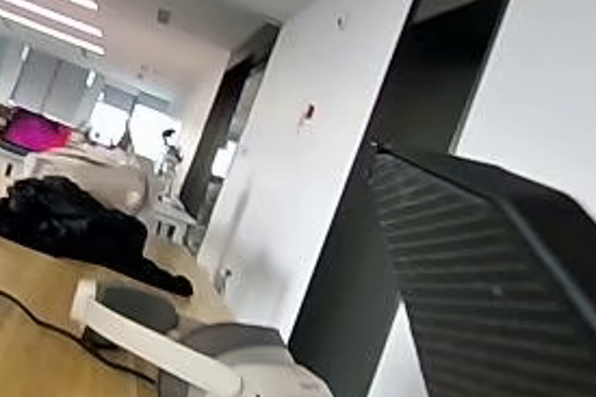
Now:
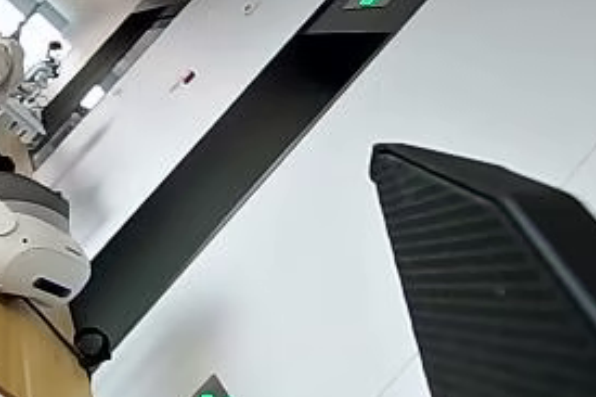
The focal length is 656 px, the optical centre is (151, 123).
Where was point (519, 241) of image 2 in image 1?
on the gripper
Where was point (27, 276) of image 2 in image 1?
out of view
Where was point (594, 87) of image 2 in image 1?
out of view
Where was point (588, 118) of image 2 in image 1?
out of view
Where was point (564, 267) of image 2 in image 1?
on the gripper
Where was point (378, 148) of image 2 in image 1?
on the gripper
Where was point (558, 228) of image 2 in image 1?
on the gripper
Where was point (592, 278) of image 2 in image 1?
on the gripper
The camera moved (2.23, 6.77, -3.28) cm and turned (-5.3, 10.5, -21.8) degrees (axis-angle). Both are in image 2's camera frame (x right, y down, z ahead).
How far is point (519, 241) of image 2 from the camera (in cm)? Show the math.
In image 1: it moves with the camera, so can't triangulate
Depth by eye ≈ 6.7 cm
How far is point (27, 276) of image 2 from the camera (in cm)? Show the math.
In image 1: out of view, so can't triangulate
Depth by eye ≈ 61.8 cm
